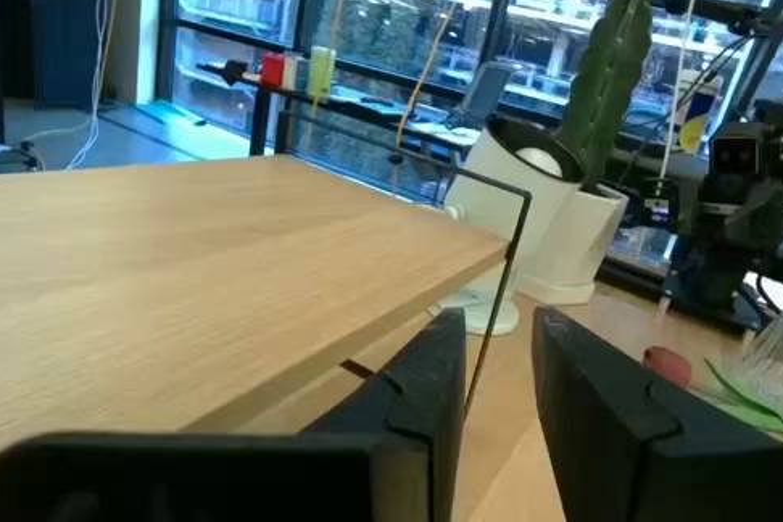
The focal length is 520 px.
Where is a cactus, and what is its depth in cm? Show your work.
Location: (606, 79)
Edges: (579, 71), (632, 91)
Span in the image = √((632 - 579)² + (91 - 71)²) = 57 px
Real span ≈ 6.5 cm
Distance = focal length · real span / span in the image = 520 · 6.5 / 57 = 59.3 cm
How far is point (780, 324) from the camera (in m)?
0.54
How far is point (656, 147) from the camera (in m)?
1.12
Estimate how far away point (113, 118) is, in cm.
410.0
